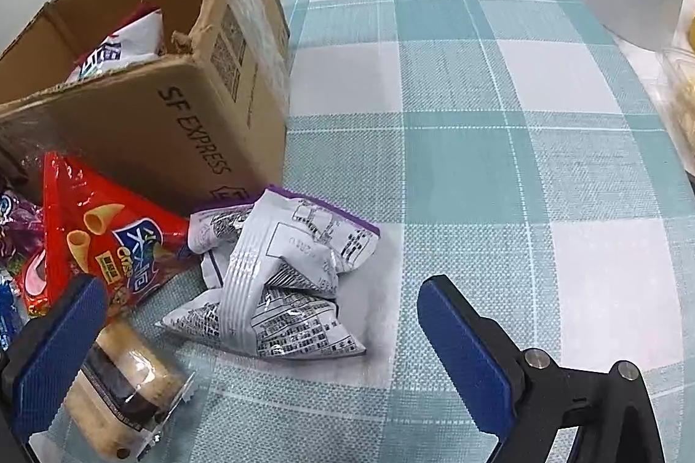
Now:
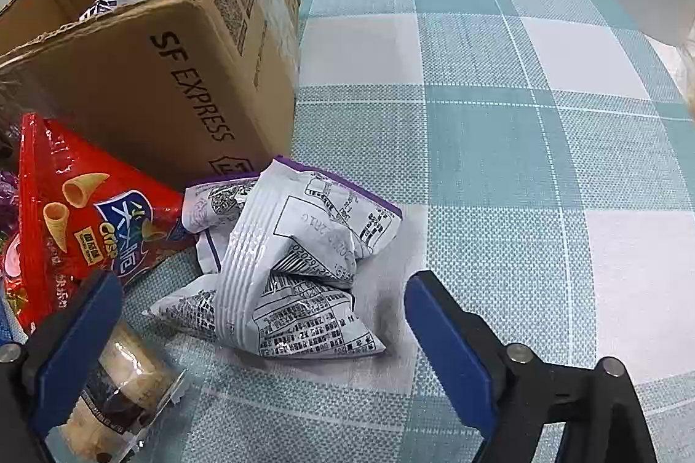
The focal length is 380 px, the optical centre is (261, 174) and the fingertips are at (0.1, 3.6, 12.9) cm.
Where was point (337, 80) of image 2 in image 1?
[324, 110]
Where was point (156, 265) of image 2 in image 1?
[165, 282]
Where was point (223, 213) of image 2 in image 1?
[224, 237]
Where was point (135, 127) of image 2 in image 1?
[144, 163]
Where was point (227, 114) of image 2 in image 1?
[224, 152]
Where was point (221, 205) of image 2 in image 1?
[221, 230]
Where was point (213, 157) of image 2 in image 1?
[214, 187]
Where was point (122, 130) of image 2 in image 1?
[132, 165]
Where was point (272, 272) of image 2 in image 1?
[266, 286]
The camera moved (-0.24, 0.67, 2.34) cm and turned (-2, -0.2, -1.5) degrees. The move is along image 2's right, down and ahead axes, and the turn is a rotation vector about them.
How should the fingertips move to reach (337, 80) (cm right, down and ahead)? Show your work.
Match in image 1: (324, 110)
Lens distortion: too large to triangulate
Depth ≈ 21.4 cm
Right of the camera ≈ 4.4 cm
Down from the camera ≈ -5.5 cm
Offset = (right, down, depth) - fingertips = (4.4, -5.5, 21.4) - (0.1, 3.6, 12.9) = (4.3, -9.1, 8.5) cm
Between the fingers? no
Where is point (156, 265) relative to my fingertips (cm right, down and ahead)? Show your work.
Match in image 1: (165, 282)
Lens distortion: small
Corrected for the turn = (165, 282) rotated by (2, 0.2, 1.5) degrees = (165, 265)
Shift in x = 165 - 156 = 9 px, too small to triangulate
Depth ≈ 17.6 cm
Right of the camera ≈ -5.1 cm
Down from the camera ≈ 4.4 cm
Offset = (right, down, depth) - fingertips = (-5.1, 4.4, 17.6) - (0.1, 3.6, 12.9) = (-5.2, 0.8, 4.7) cm
Between the fingers? no
